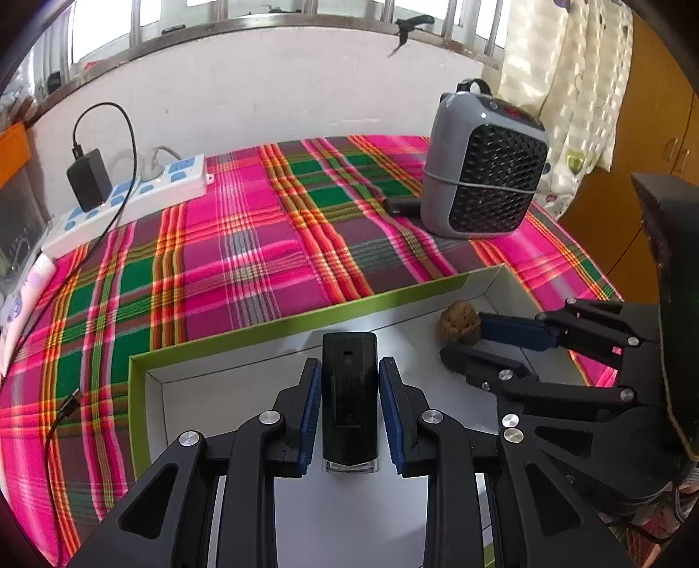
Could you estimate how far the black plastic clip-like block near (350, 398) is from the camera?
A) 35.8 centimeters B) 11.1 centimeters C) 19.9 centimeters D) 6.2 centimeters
B) 11.1 centimeters
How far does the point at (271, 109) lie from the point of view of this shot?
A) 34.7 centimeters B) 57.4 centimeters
A) 34.7 centimeters
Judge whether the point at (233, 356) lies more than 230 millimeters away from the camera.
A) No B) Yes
A) No
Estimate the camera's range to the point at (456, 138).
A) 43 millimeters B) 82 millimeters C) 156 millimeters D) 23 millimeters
C) 156 millimeters
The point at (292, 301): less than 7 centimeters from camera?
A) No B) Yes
A) No
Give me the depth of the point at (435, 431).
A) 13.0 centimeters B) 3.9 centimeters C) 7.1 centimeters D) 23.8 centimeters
C) 7.1 centimeters
